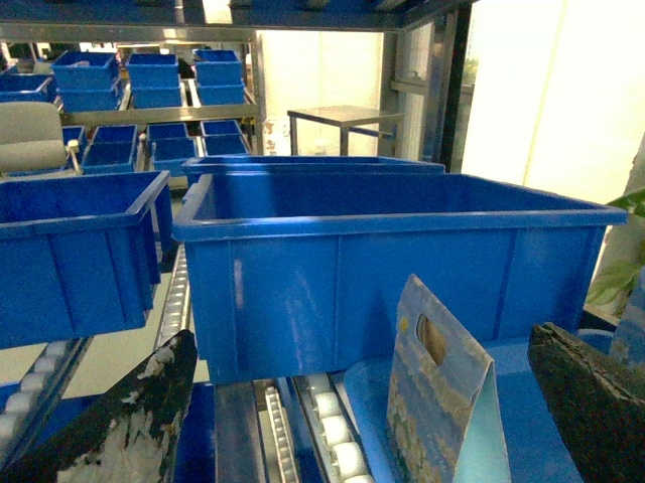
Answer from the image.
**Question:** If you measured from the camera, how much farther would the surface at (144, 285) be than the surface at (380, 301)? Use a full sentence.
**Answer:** Along the depth axis, the surface at (144, 285) lies beyond the surface at (380, 301) by 17.5 cm.

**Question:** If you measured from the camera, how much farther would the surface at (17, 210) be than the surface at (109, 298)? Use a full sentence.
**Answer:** Along the depth axis, the surface at (17, 210) lies beyond the surface at (109, 298) by 29.1 cm.

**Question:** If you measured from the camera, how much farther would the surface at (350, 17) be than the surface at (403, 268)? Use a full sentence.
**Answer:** Along the depth axis, the surface at (350, 17) lies beyond the surface at (403, 268) by 46.0 cm.

